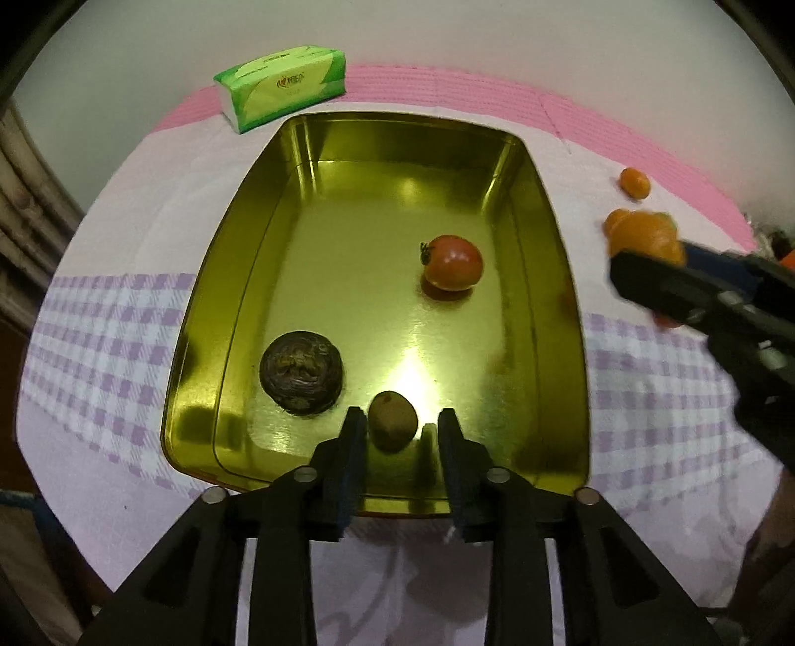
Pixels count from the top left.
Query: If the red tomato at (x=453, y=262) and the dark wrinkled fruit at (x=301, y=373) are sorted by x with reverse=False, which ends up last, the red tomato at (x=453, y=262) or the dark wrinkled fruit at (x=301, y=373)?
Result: the red tomato
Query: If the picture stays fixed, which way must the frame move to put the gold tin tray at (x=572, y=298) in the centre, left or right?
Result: right
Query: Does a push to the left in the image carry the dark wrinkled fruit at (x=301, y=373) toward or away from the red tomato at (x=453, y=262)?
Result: away from
